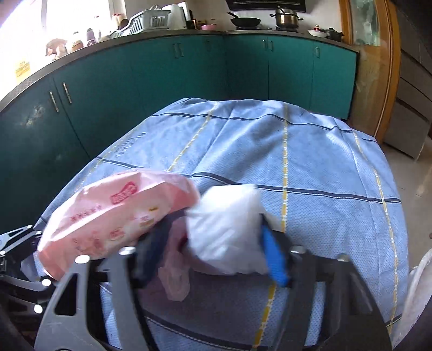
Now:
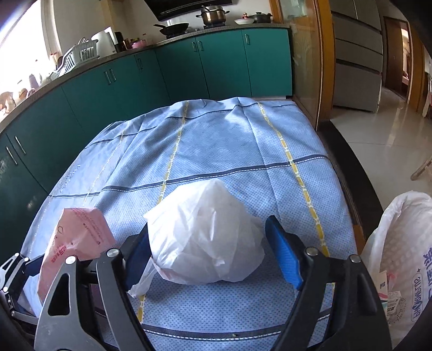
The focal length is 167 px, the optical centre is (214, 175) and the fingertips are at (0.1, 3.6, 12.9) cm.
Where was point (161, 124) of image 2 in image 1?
[264, 119]
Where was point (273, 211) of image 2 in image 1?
[374, 241]
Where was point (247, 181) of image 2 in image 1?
[358, 209]
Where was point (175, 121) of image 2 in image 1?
[278, 121]
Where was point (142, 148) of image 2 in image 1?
[249, 140]
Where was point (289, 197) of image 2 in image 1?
[382, 231]
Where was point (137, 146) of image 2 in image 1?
[238, 135]
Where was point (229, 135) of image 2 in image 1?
[335, 157]
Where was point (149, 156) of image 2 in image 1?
[258, 151]
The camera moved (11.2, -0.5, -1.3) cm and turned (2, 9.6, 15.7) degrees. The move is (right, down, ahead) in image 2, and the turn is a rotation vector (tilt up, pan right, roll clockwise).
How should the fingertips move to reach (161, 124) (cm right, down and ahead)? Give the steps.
In image 1: (264, 119)
Lens distortion: too large to triangulate
Depth by eye ≈ 29.5 cm
Right of the camera ≈ -9.9 cm
Down from the camera ≈ -9.7 cm
From the fingertips = (right, down, depth) − fingertips = (-9.9, -9.7, 29.5) − (0.1, 3.6, 12.9) = (-10.0, -13.3, 16.6) cm
Between the fingers? no
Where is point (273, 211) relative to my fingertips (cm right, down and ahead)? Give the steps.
In image 1: (374, 241)
Lens distortion: too large to triangulate
Depth by eye ≈ 14.2 cm
Right of the camera ≈ 5.4 cm
Down from the camera ≈ 3.3 cm
From the fingertips = (right, down, depth) − fingertips = (5.4, 3.3, 14.2) − (0.1, 3.6, 12.9) = (5.3, -0.3, 1.3) cm
Between the fingers? no
